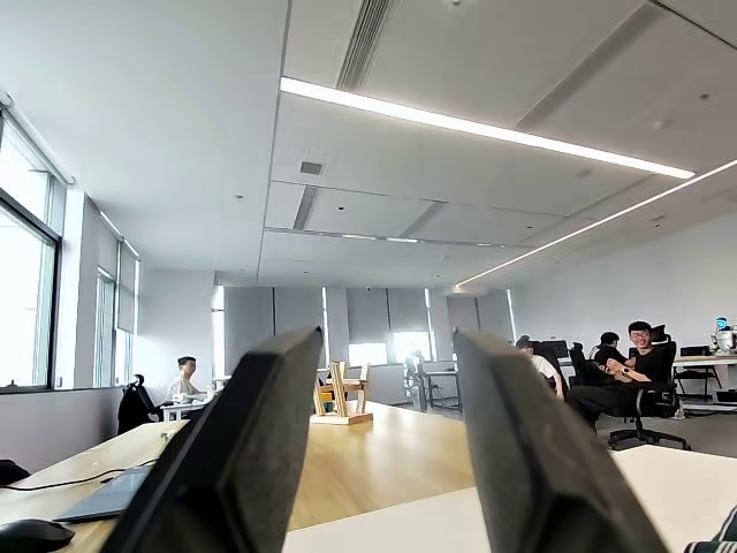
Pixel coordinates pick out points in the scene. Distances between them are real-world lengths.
Let me check the distance from the spot at pixel (644, 530) to the spot at pixel (219, 408).
Answer: 6.8 cm
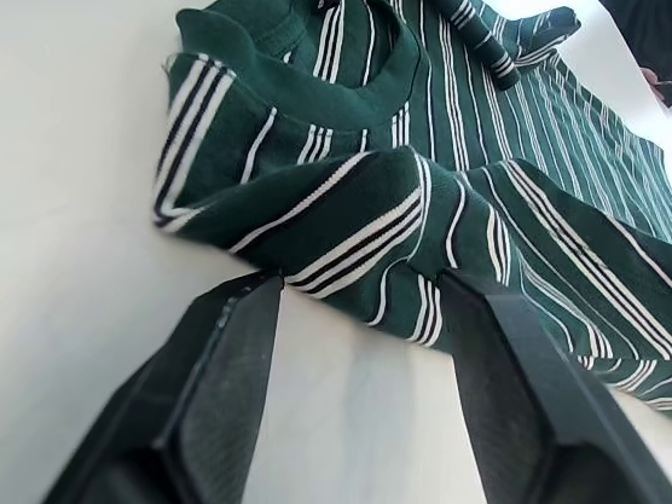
Let me check the distance from the spot at pixel (105, 102) to the spot at pixel (481, 256).
Answer: 12.1 cm
